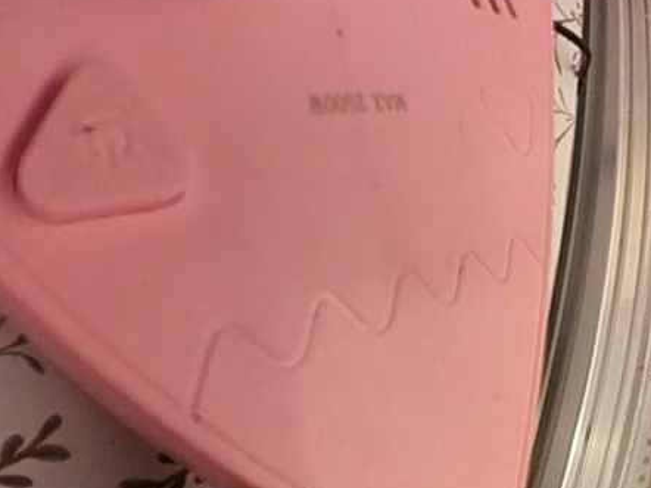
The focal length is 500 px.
Question: Point 184,487 — depth? I need it in centimeters. Reply in plain English.
Answer: Point 184,487 is at a depth of 8.4 centimetres.

Question: Which one is closer to the lens, point 597,456 or point 416,344, in this image? Reply in plain English.
Answer: Point 597,456 and point 416,344 differ in depth, and the closer of them is point 416,344.

Question: How much depth separates point 485,292 from point 576,134? I need it in centimeters. Reply in plain English.
Answer: Point 576,134 sits deeper in the scene than point 485,292, by 11.7 centimetres.

Question: How far into the scene is point 622,317, counting from the camera? I need it in centimeters. Reply in plain English.
Answer: Point 622,317 lies at roughly 19.9 centimetres from the camera.

Question: Estimate, in the real 3D scene, the distance from point 622,317 to point 485,292. I need it in centimeters. Reply in plain English.
Answer: Point 485,292 lies at a distance from point 622,317 of about 16.9 centimetres.

